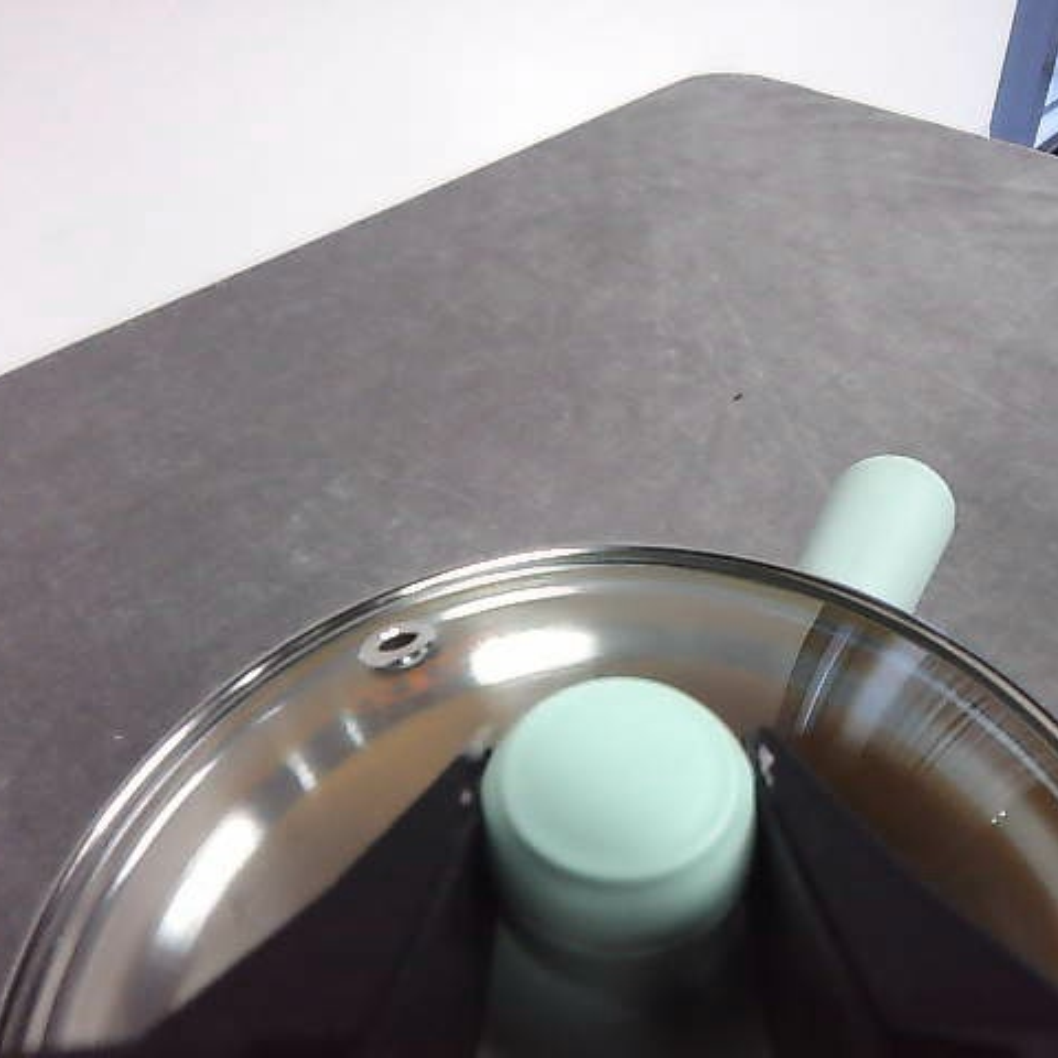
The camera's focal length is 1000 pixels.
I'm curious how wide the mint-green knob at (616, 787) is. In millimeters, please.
Roughly 26 millimeters
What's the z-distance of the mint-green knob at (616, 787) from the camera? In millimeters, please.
Roughly 109 millimeters
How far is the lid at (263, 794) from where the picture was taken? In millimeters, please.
Roughly 166 millimeters
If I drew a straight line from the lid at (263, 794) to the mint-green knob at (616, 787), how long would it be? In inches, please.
Roughly 3.3 inches
